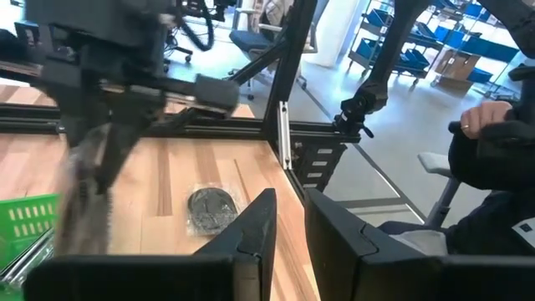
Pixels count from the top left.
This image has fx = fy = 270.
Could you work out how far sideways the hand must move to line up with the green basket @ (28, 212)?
It comes to 30.1cm to the left.
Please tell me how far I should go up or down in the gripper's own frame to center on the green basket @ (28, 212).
Move the gripper 12.3cm down.
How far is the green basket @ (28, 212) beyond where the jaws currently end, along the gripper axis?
Approximately 18.1cm.
